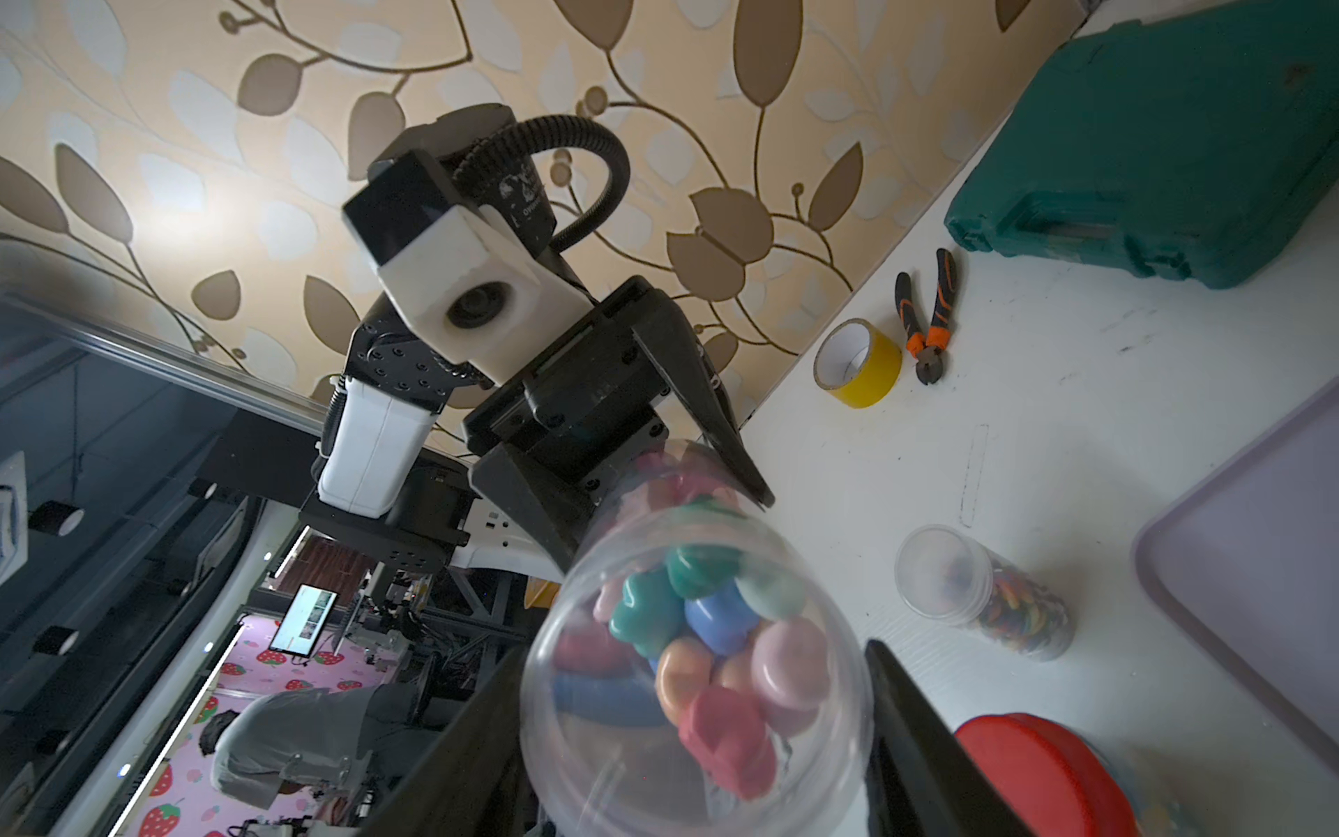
[request] Report the vector from the camera to the yellow tape roll as three numbers in centimeters, with axes x forward, y right, z down.
[reply] (52.5, 20.3, -3.2)
